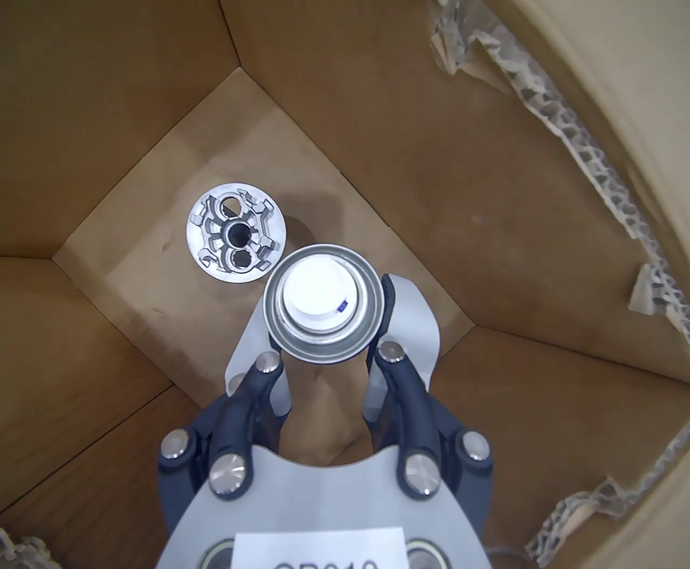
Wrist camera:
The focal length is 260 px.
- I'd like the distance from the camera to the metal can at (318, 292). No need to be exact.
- 9 centimeters
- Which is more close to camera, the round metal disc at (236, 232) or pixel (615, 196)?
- pixel (615, 196)
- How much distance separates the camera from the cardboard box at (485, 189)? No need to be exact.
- 10 centimeters
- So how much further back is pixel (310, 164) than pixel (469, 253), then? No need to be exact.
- 6 centimeters
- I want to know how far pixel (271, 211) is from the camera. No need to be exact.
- 16 centimeters
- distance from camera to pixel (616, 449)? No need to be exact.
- 9 centimeters
